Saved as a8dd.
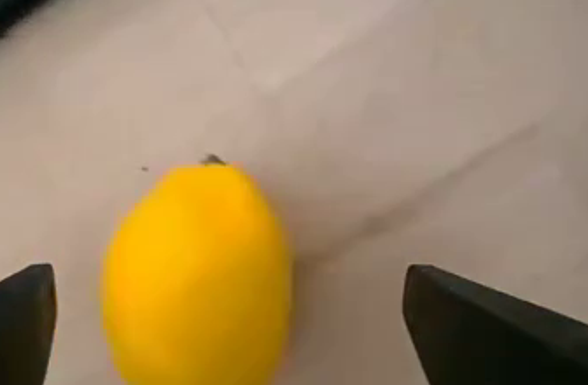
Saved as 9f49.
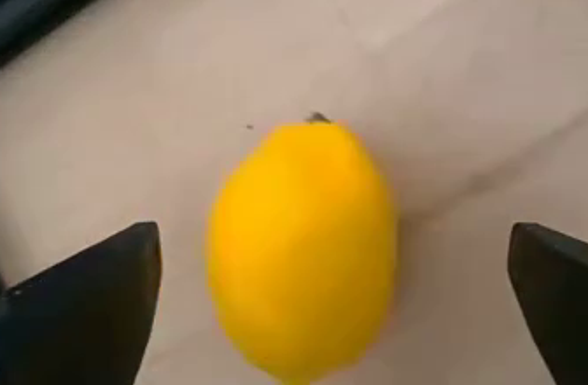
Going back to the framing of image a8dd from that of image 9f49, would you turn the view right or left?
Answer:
Right.
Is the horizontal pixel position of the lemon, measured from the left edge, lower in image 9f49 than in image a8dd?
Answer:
No.
